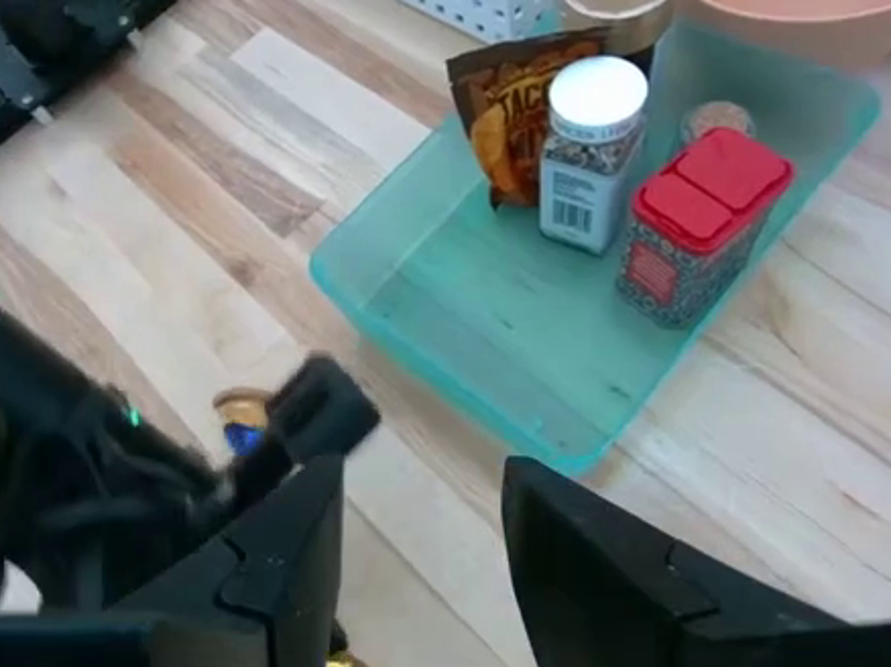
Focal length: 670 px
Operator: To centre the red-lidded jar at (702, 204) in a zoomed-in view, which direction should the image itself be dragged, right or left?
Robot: Left.
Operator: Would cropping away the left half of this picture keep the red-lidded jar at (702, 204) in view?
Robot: Yes.
